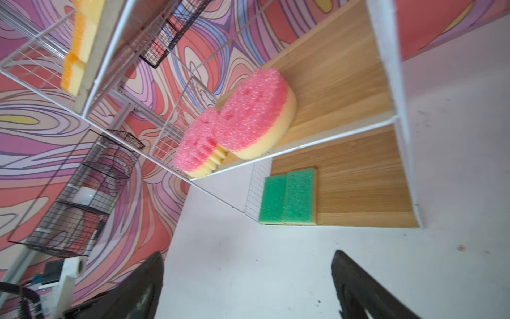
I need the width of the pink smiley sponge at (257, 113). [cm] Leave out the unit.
9.2

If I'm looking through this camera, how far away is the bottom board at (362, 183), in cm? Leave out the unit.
34.7

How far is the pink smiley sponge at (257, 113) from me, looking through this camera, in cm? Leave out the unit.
18.0

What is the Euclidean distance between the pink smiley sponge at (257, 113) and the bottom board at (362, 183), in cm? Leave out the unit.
28.5

